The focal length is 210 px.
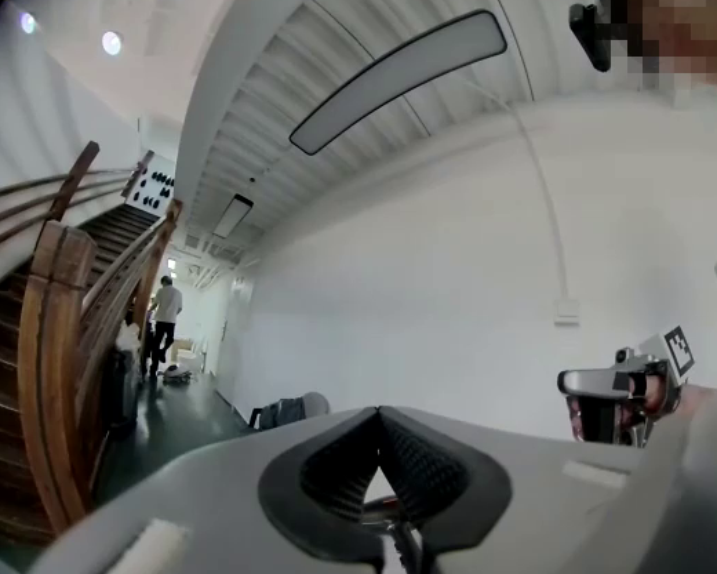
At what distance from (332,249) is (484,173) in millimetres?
1142

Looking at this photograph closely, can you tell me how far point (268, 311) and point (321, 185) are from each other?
141.7cm

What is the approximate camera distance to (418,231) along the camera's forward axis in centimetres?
108.8

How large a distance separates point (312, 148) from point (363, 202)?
53.1 centimetres

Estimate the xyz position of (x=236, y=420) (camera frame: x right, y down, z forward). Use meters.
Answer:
(-1.500, 1.544, 2.036)

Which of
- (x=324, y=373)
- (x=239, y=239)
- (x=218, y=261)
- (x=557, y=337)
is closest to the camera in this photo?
(x=557, y=337)

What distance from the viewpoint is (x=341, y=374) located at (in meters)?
1.154

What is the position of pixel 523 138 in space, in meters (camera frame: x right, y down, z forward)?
(0.854, -0.832, 0.800)

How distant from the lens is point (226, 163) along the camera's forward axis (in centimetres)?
183.2

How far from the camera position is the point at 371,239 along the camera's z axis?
133.6 cm

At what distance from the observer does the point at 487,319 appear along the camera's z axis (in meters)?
0.706

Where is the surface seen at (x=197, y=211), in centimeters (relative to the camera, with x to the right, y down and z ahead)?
(-245.8, -117.8, 274.7)

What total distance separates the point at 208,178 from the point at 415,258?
2.551m

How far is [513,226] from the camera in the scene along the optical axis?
0.736 metres

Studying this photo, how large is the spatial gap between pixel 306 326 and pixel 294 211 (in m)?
1.624

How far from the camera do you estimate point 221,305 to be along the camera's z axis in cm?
408.5

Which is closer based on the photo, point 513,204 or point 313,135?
point 513,204

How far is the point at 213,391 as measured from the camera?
2911mm

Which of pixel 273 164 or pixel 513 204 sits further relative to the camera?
pixel 273 164

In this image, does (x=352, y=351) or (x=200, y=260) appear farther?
(x=200, y=260)

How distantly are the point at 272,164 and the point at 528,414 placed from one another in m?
2.533

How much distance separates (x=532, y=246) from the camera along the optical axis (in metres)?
0.659

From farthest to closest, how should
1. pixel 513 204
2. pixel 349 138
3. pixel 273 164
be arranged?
pixel 273 164
pixel 349 138
pixel 513 204
